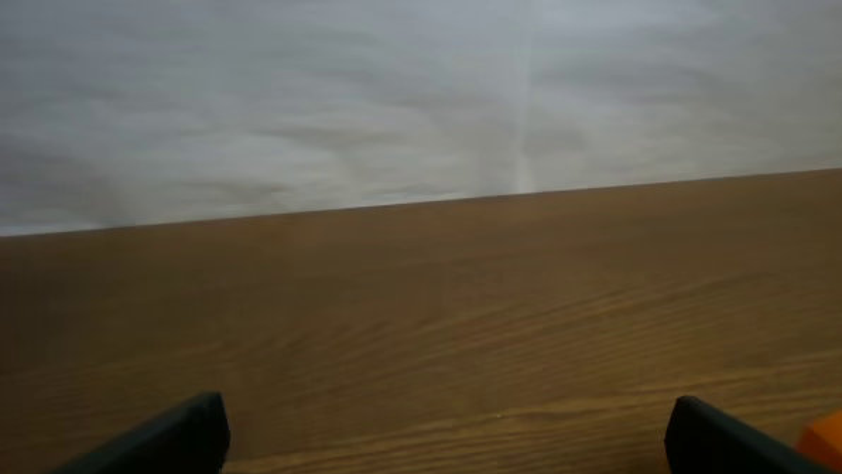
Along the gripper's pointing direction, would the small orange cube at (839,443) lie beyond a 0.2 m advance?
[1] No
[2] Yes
1
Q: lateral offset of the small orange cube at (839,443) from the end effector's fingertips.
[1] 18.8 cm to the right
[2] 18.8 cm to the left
1
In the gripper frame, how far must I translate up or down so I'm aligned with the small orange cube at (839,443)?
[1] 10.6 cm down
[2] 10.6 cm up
1
